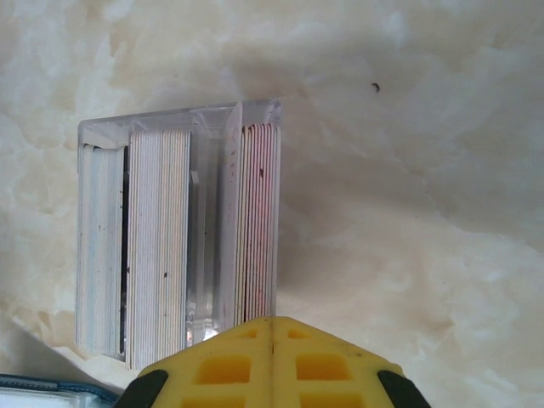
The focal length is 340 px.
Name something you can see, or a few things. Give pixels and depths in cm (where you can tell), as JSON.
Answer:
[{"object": "clear rack", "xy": [213, 119]}, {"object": "credit cards", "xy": [161, 247], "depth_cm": 11.4}]

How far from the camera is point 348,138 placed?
163mm

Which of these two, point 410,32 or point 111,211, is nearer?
point 111,211

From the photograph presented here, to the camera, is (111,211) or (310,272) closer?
(111,211)

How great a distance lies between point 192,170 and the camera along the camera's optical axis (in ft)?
0.376

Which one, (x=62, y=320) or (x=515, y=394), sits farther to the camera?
(x=62, y=320)

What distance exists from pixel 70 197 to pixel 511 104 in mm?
243

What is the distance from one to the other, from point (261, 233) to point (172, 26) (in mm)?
149

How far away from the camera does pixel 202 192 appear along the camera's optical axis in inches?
4.64

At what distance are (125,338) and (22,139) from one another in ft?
0.582

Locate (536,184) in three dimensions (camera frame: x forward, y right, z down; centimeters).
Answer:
(14.2, 11.4, -1.0)

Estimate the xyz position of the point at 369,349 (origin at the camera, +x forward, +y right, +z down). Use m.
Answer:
(0.162, 0.047, 0.069)

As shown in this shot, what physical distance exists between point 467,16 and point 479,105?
0.041m

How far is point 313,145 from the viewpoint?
0.168m

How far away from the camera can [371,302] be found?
0.161 metres

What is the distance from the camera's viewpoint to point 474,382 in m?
0.150

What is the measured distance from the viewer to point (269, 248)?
10.4 cm

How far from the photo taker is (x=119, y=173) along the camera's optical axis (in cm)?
13.1
